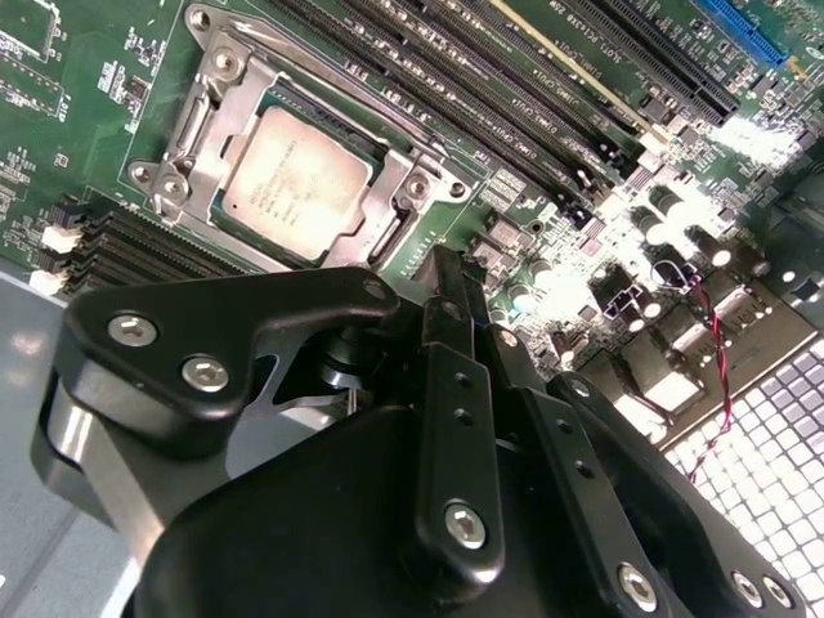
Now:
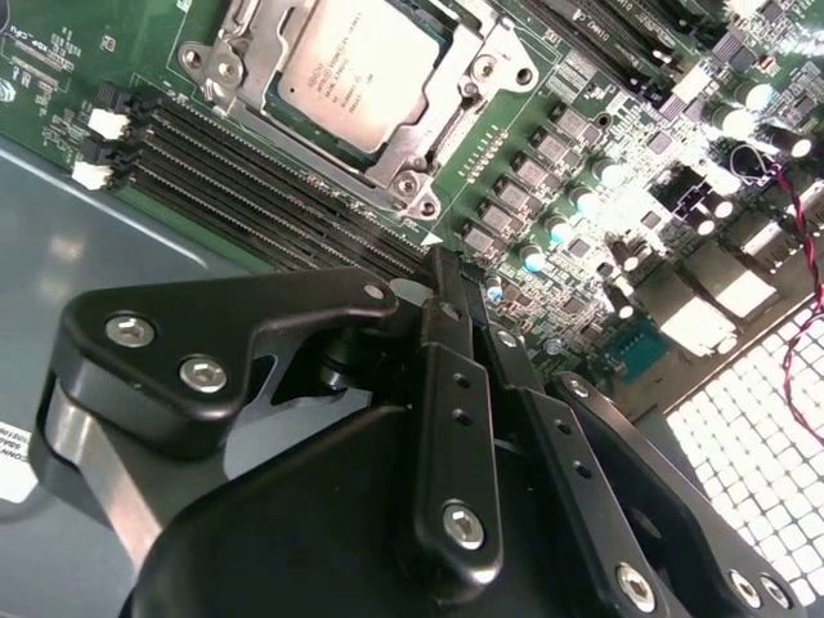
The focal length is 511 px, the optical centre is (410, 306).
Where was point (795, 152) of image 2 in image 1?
[715, 261]
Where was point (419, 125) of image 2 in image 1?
[357, 236]
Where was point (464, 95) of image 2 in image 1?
[399, 208]
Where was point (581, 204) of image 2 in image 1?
[517, 303]
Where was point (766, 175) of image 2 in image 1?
[687, 285]
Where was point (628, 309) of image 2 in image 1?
hidden
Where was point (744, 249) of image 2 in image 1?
[673, 345]
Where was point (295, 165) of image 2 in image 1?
[245, 265]
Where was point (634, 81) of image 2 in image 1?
[561, 197]
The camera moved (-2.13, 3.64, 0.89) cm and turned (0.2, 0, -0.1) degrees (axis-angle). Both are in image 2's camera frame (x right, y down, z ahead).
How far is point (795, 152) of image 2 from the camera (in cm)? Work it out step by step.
Match in image 1: (715, 261)
Lens distortion: small
Corrected for the turn = (715, 261) rotated by (-0.2, 0, 0.1) degrees = (715, 263)
Disparity in y = 263 - 152 = 111 px
Pixels from centre = 263 - 306 = -43 px
Depth = (focal length * move down - pixels from centre * move ahead) / disparity = (511 * 3.64 - (-43) * 0.89) / 111 = (1860.04 - (-38.27)) / 111 = 1898.31 / 111 = 17.1 cm
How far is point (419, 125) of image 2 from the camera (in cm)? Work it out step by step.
Match in image 1: (357, 236)
Lens distortion: small
Corrected for the turn = (357, 236) rotated by (-0.2, 0, 0.1) degrees = (357, 238)
Disparity in y = 238 - 125 = 113 px
Pixels from centre = 238 - 306 = -68 px
Depth = (focal length * move down - pixels from centre * move ahead) / disparity = (511 * 3.64 - (-68) * 0.89) / 113 = (1860.04 - (-60.52)) / 113 = 1920.56 / 113 = 17.0 cm
